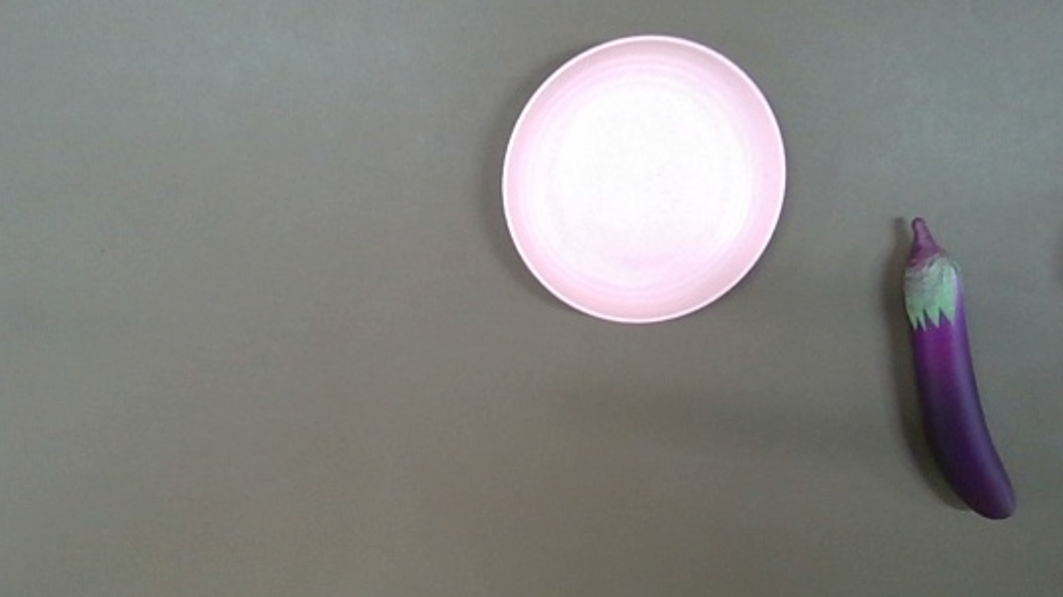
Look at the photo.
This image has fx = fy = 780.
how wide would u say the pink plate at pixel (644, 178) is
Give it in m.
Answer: Looks like 0.200 m.
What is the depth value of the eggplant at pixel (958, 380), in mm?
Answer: Roughly 566 mm from the viewpoint.
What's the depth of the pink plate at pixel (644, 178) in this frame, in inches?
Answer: The pink plate at pixel (644, 178) sits about 22.2 in away.
